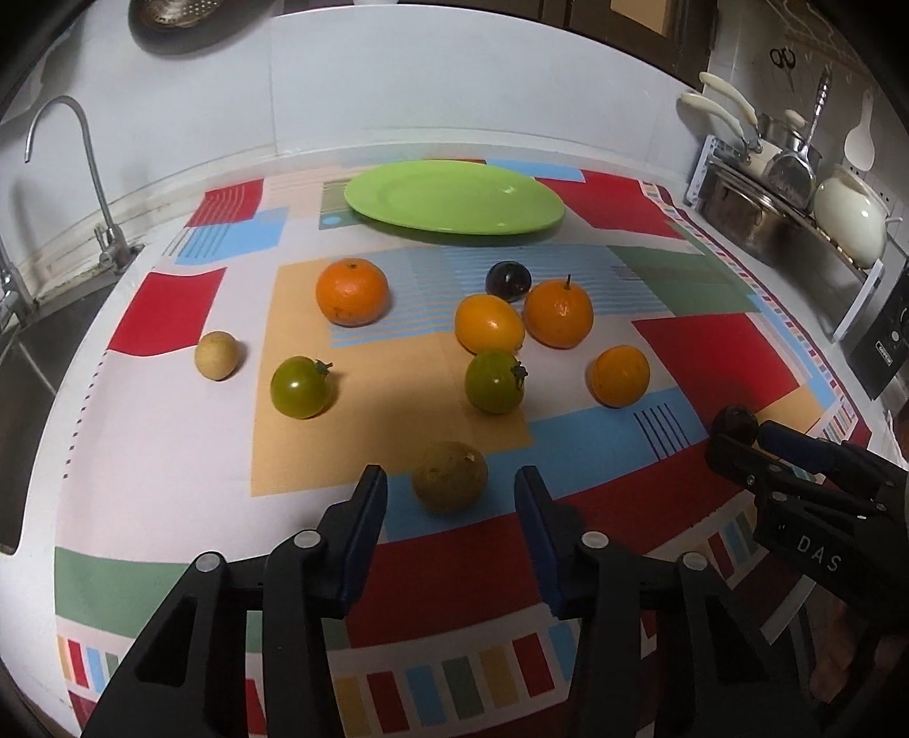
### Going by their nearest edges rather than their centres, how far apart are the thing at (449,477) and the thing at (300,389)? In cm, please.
5 centimeters

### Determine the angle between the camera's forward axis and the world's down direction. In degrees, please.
42 deg

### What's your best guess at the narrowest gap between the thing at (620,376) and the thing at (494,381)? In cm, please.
4 centimeters

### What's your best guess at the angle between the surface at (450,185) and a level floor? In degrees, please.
5 deg

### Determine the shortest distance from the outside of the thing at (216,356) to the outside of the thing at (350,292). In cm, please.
5 centimeters

